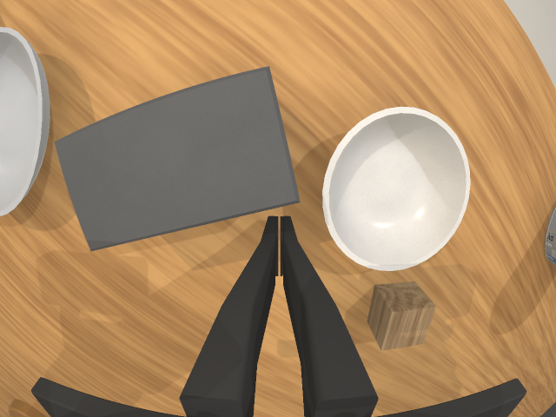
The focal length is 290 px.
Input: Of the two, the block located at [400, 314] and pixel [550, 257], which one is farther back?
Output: Pixel [550, 257]
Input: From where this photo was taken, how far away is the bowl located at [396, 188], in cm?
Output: ~15.1 centimeters
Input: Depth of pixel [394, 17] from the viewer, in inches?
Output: ~5.0 inches
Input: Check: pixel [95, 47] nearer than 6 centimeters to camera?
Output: No
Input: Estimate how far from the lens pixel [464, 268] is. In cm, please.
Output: ~17.5 centimeters
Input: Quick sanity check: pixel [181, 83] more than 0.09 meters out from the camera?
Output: Yes
